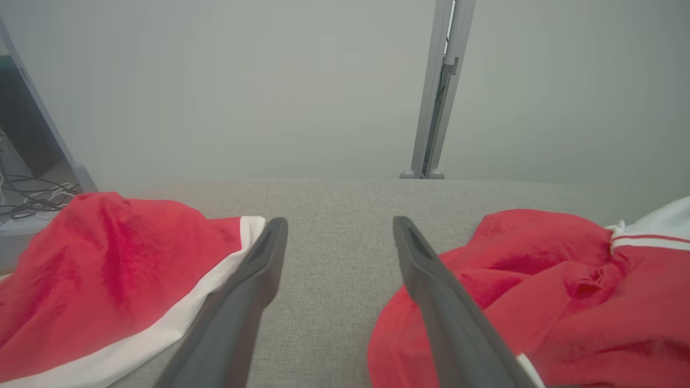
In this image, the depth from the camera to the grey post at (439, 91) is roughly 0.589 metres.
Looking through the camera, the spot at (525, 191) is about 0.371 metres away.
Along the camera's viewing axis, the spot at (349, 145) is 0.664 metres out.
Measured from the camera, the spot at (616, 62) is 0.518 metres away.
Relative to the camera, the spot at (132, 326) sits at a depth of 0.186 metres.
